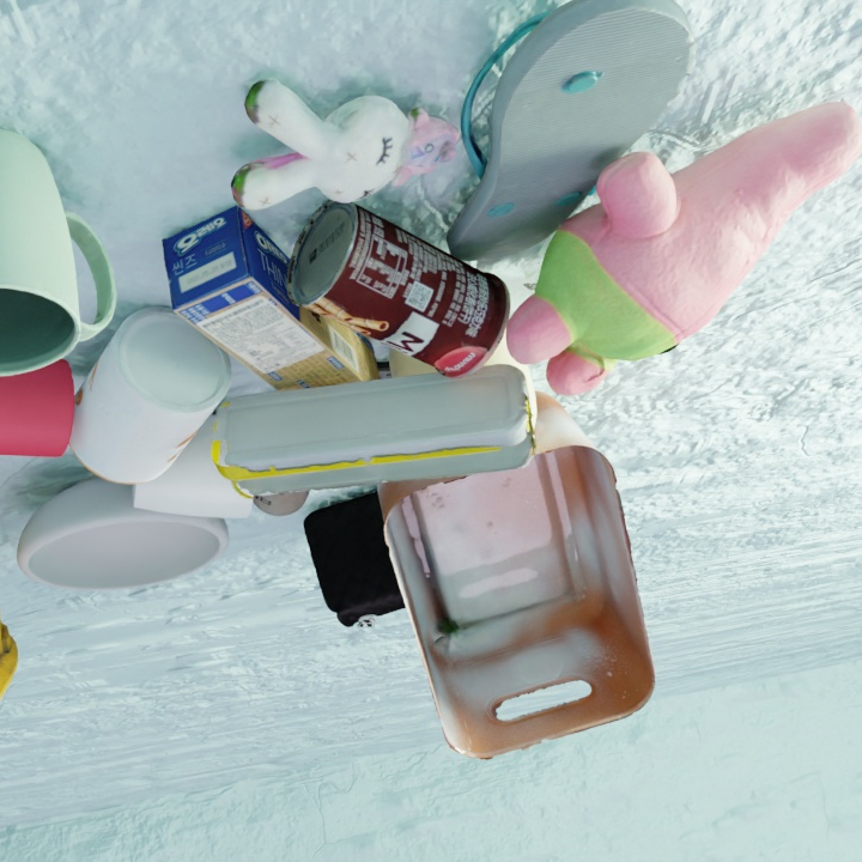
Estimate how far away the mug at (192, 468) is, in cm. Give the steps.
Edge pixels: (133, 497), (252, 497)
Actual size ~ 9.4 cm
Size in pixels = 252 - 133 = 119 px
Focal length ~ 1100 px
Depth = focal length * actual size / size in pixels = 1100 * 9.4 / 119 = 86.9 cm
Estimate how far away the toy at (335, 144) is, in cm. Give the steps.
Edge pixels: (245, 111), (459, 143)
Actual size ~ 11.5 cm
Size in pixels = sqrt((459 - 245)**2 + (143 - 111)**2) = 216 px
Depth = focal length * actual size / size in pixels = 1100 * 11.5 / 216 = 58.6 cm
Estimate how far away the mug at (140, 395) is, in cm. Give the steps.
Edge pixels: (199, 331), (90, 472)
Actual size ~ 12.0 cm
Size in pixels = sqrt((199 - 90)**2 + (472 - 331)**2) = 178 px
Depth = focal length * actual size / size in pixels = 1100 * 12.0 / 178 = 74.2 cm
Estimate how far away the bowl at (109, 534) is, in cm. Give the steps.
Edge pixels: (20, 535), (228, 535)
Actual size ~ 17.9 cm
Size in pixels = 228 - 20 = 208 px
Depth = focal length * actual size / size in pixels = 1100 * 17.9 / 208 = 94.7 cm
